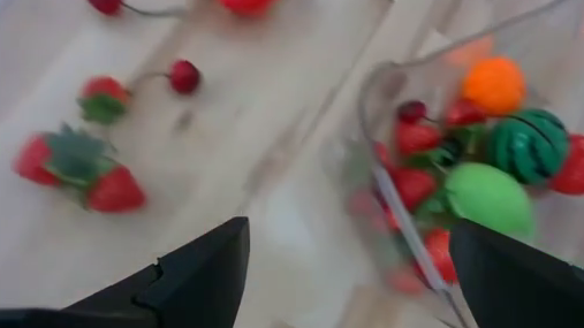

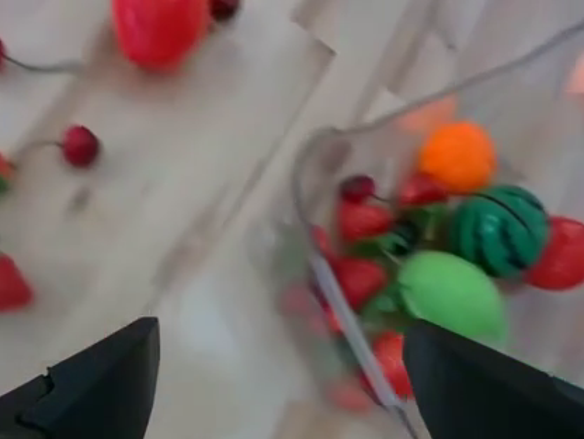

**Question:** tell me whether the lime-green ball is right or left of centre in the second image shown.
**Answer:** Right

